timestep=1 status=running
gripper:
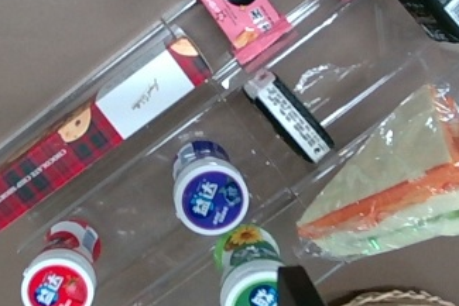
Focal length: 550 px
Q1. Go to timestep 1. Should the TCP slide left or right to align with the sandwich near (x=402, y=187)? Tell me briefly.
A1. Right, that's it.

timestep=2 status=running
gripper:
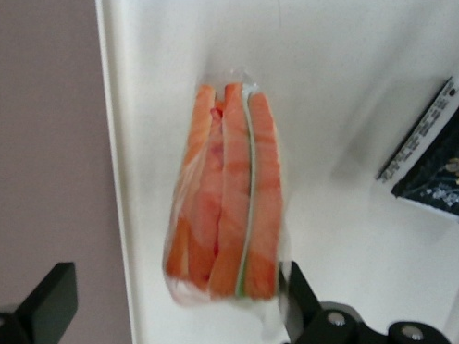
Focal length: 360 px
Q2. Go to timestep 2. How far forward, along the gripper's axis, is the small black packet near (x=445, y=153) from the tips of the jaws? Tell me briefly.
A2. About 4.2 cm along the axis.

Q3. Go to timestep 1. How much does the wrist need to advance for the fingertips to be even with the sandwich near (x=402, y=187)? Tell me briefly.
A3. About 18.7 cm, forward only.

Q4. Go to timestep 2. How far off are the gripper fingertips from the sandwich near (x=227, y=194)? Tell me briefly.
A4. Distance is 3.8 cm.

